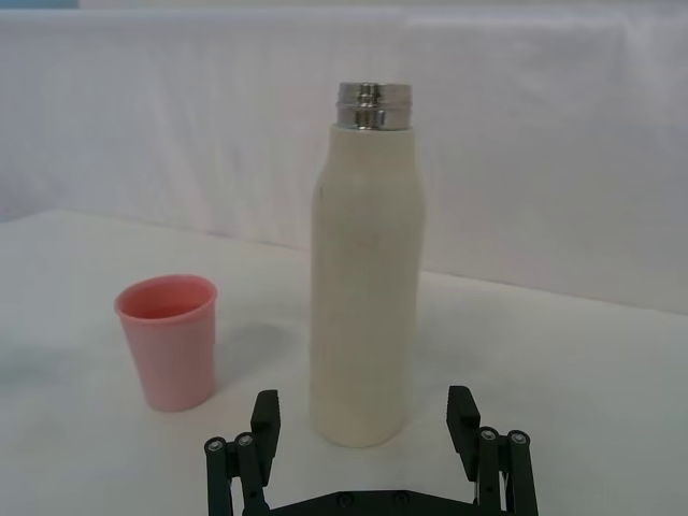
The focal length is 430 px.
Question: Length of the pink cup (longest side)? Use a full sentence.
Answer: Measured end to end, the pink cup is approximately 9.9 cm.

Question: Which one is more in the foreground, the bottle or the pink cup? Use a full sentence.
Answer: Of the bottle and the pink cup, the camera is closer to the bottle.

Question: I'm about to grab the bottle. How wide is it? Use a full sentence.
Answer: The physical width of the bottle comes out to 6.3 cm.

